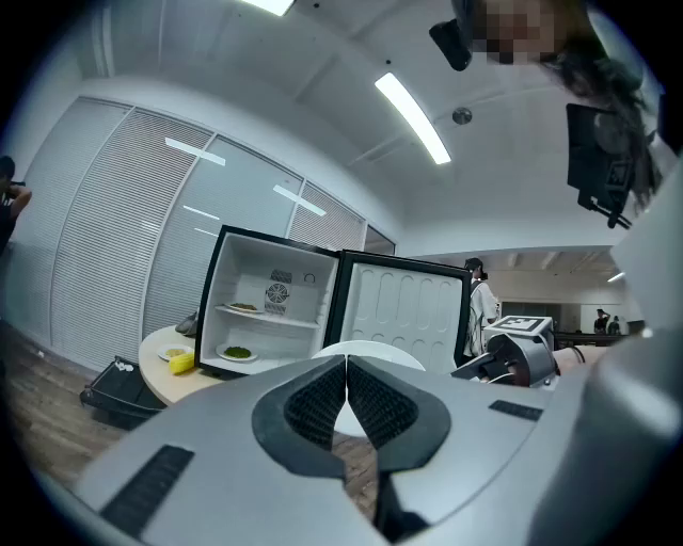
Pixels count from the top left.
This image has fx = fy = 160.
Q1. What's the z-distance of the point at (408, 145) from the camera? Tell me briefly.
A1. Looks like 1.87 meters.

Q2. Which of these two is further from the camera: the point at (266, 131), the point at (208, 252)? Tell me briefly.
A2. It would be the point at (266, 131).

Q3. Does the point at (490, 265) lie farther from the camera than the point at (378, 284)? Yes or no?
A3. yes

